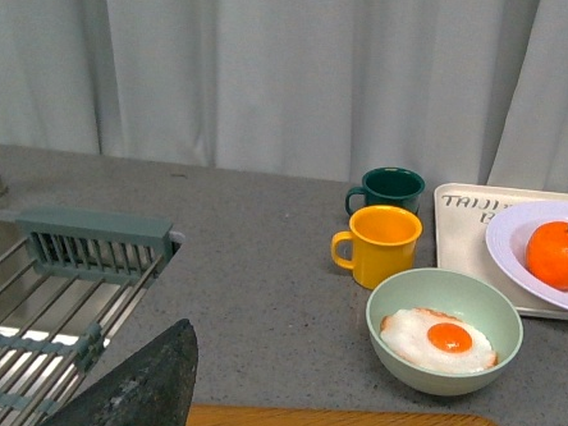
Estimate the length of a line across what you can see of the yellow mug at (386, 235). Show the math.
Real size ≈ 9.0 cm
Edge pixels: (352, 273), (408, 212)
Size in the image = √((408 − 352)² + (273 − 212)²) = 83 px
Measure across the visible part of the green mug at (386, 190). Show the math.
Real size ≈ 9.2 cm
Edge pixels: (348, 191), (422, 190)
Size in the image = √((422 − 348)² + (191 − 190)²) = 74 px
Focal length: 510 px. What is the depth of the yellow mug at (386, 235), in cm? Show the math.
Depth = focal length × real size / size in the image = 510 × 9.0 / 83 = 55.3 cm
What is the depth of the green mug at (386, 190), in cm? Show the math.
Depth = focal length × real size / size in the image = 510 × 9.2 / 74 = 63.4 cm
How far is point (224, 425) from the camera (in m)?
0.382
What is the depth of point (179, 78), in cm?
70.9
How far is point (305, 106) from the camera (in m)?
0.700
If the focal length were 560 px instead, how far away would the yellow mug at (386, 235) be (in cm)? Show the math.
Depth = focal length × real size / size in the image = 560 × 9.0 / 83 = 60.7 cm
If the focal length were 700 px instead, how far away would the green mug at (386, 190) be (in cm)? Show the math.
Depth = focal length × real size / size in the image = 700 × 9.2 / 74 = 87.0 cm
